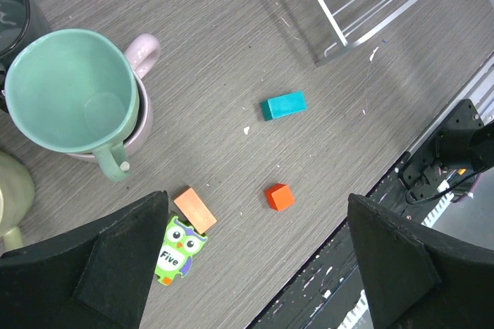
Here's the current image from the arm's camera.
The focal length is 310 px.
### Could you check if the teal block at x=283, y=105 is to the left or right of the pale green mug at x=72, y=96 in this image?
Right.

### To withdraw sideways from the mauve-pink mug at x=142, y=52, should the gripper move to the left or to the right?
Right.

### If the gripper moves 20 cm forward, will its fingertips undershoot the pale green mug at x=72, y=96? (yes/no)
No.

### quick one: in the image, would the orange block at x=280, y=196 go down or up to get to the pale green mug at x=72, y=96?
Up.

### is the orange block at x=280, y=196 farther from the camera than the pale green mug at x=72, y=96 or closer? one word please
Farther.

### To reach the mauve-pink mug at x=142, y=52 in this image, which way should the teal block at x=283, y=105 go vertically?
Up.

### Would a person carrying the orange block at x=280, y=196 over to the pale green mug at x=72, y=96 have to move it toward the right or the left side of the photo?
Left.

